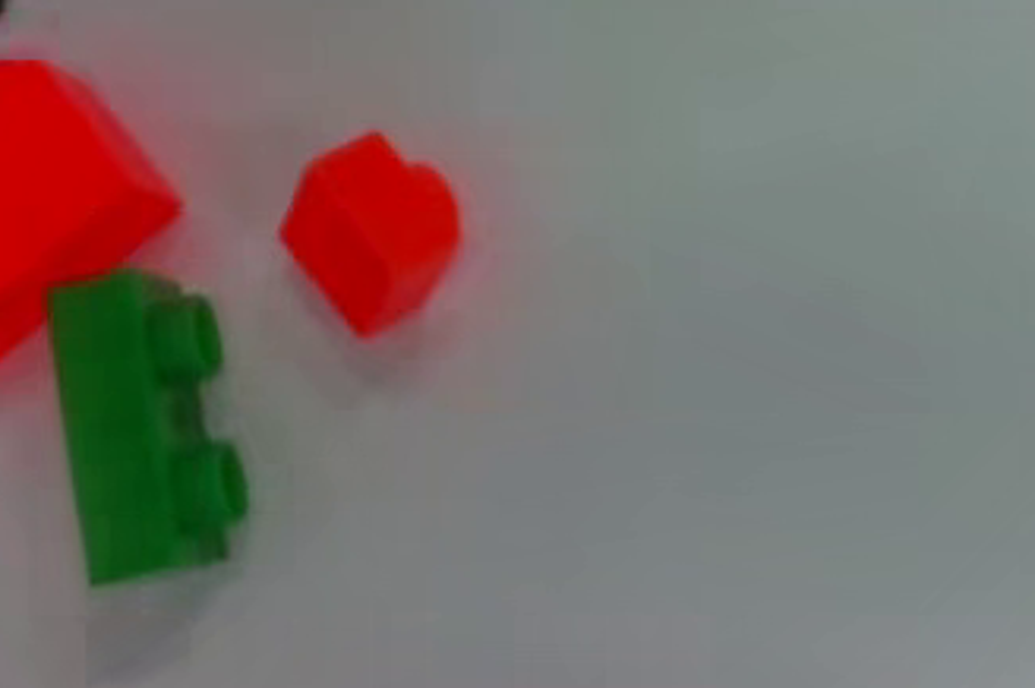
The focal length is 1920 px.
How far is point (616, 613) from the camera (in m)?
0.20
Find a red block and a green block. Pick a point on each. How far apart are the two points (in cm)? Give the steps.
Red block: pixel (26, 194), depth: about 19.9 cm
Green block: pixel (159, 484), depth: about 19.4 cm
Difference across the image: about 3.3 cm
Depth difference = 19.9 - 19.4 = 0.5 cm
Straight-line distance = sqrt(difference across the image^2 + depth difference^2) = sqrt(3.3^2 + 0.5^2) = 3.3 cm
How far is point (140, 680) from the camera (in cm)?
20.6
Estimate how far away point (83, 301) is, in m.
0.20
